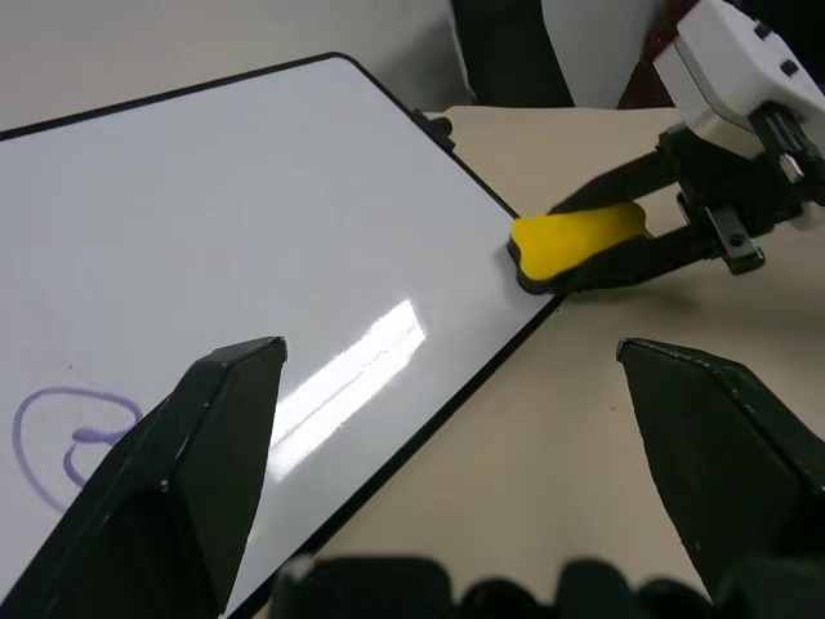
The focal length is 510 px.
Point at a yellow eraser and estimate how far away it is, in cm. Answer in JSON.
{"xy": [554, 244], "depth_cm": 25.2}
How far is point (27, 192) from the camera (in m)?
0.190
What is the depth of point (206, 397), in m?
0.070
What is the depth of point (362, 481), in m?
0.180
